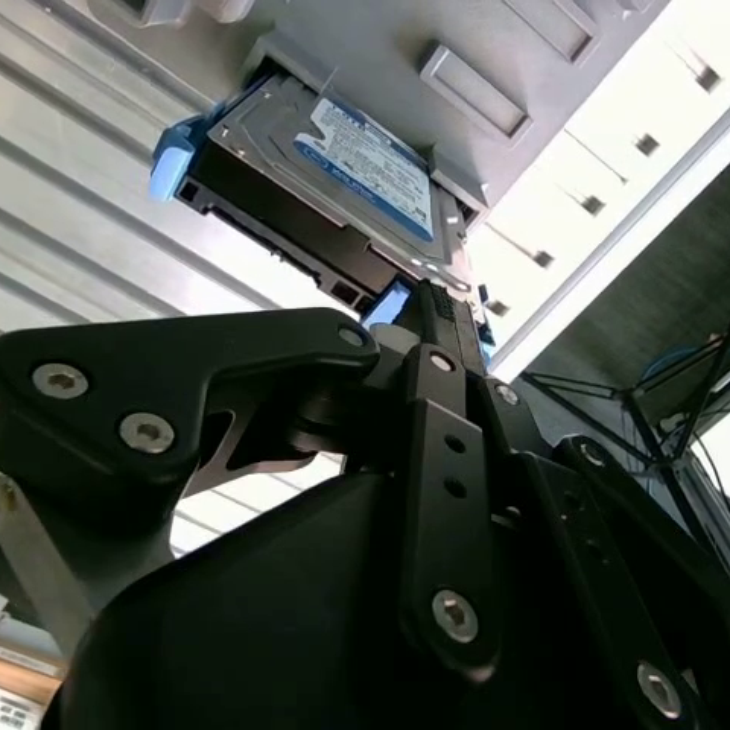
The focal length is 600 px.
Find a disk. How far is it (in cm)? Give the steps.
Location: (350, 169)
Edge pixels: (245, 99), (462, 246)
Size in the image = sqrt((462 - 245)^2 + (246 - 99)^2) = 262 px
Physical size: about 9.4 cm
Distance from the camera = focal length * physical size / size in the image = 600 * 9.4 / 262 = 21.5 cm
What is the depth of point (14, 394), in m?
0.069
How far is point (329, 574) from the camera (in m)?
0.071
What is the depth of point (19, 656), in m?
0.777
